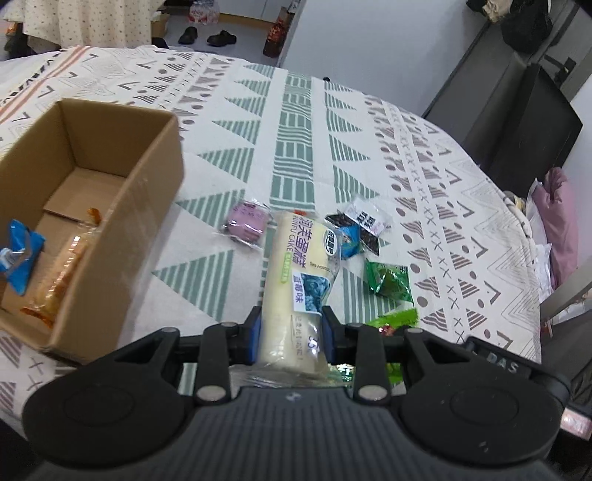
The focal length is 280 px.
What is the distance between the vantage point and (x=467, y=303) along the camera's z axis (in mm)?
318

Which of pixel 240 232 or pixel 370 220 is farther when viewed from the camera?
pixel 370 220

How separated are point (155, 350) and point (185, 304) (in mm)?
147

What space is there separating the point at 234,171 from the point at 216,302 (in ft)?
0.550

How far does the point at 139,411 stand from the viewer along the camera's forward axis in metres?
0.047

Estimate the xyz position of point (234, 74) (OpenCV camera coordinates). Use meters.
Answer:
(-0.117, -0.347, 0.470)

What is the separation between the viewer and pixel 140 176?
0.529 ft

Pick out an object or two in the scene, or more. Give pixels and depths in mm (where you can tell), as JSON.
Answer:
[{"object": "long cream cake pack", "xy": [302, 281], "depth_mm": 148}, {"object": "blue wrapper", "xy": [19, 259]}, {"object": "open cardboard box", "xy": [148, 221], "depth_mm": 195}, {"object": "rounded purple snack", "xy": [246, 221], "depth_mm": 262}, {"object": "orange-tinted clear pack", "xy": [59, 277]}, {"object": "patterned tablecloth", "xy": [296, 122], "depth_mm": 427}]

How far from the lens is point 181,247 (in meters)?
0.249

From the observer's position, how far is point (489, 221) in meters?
0.430

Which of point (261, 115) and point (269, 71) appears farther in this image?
point (269, 71)

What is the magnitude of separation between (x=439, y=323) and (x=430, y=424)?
29.1 centimetres

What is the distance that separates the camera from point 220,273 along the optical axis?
0.248 m

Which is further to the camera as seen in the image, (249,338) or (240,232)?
(240,232)

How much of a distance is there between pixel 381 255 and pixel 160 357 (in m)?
0.289

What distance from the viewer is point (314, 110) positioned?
0.464 m

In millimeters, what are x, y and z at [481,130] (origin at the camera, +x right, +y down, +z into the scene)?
(522, -322, 578)

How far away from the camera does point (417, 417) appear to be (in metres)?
0.048
